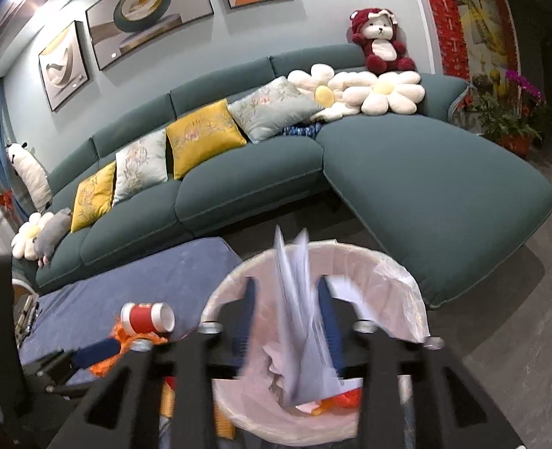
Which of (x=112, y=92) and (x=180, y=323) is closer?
(x=180, y=323)

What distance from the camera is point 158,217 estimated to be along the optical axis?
0.969 m

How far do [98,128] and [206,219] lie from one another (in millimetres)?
1368

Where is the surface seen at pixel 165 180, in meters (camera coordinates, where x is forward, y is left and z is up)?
(1.166, 0.611, 0.242)

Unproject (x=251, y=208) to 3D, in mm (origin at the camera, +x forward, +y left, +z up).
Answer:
(1021, 109, 68)

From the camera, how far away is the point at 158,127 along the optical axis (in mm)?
1343

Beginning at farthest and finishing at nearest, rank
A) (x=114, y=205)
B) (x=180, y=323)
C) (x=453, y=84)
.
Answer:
1. (x=114, y=205)
2. (x=453, y=84)
3. (x=180, y=323)

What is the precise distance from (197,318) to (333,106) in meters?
1.320

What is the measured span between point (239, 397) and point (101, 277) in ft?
2.033

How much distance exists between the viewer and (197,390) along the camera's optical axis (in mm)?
50

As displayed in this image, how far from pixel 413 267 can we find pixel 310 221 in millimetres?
782

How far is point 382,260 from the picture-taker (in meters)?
0.255

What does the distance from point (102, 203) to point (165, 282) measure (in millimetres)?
1113

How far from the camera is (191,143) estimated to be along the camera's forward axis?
1.148 metres

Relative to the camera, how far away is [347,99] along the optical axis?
1.193 m

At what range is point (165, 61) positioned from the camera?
121.6cm

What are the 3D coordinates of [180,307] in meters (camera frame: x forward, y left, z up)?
(0.400, 0.185, -0.157)

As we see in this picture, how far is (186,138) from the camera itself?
1.167 meters

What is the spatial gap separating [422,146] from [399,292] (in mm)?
713

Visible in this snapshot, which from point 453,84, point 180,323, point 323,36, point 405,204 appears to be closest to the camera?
point 180,323

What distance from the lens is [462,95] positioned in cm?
82.9

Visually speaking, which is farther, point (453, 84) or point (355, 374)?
point (453, 84)

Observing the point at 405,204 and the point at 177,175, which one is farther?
the point at 177,175
